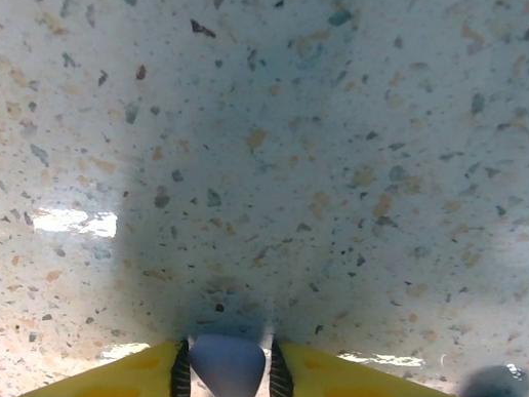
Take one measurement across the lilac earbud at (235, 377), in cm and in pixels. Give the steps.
Real span ≈ 1.3 cm
Endpoints: (204, 385), (263, 371)
Apparent span = √((263 - 204)² + (385 - 371)²) = 61 px
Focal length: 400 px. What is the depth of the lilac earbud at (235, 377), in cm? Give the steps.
Depth = focal length · real span / apparent span = 400 · 1.3 / 61 = 8.5 cm
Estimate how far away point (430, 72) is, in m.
0.062
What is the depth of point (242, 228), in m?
0.077
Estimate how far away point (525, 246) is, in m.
0.074
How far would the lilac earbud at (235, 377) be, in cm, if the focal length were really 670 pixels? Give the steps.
Depth = focal length · real span / apparent span = 670 · 1.3 / 61 = 14.3 cm
